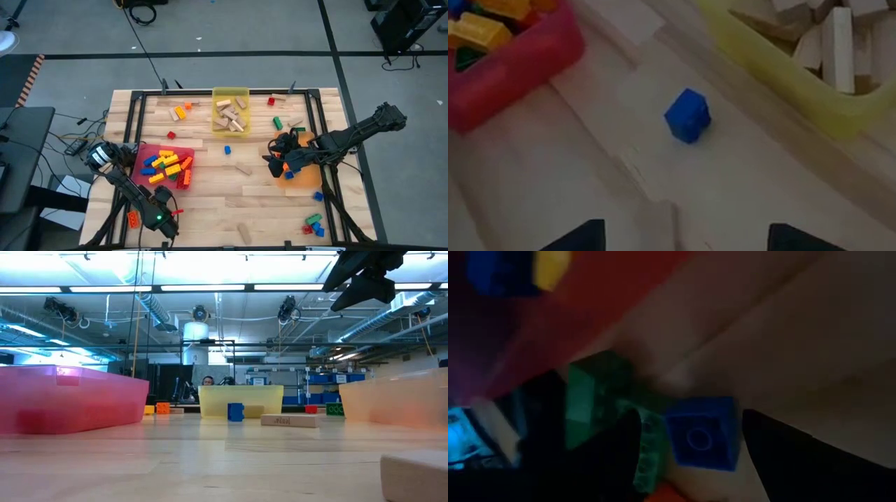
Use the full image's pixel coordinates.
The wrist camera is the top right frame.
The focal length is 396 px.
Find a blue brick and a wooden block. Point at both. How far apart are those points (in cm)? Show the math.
Blue brick: at (686, 117), depth: about 31.7 cm
Wooden block: at (660, 250), depth: about 29.4 cm
Difference across the image: about 10.4 cm
Depth difference = 31.7 - 29.4 = 2.3 cm
Total distance = sqrt(difference across the image^2 + depth difference^2) = sqrt(10.4^2 + 2.3^2) = 10.7 cm
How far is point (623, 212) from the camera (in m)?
0.330
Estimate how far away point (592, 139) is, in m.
0.373
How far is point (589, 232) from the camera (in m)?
0.097
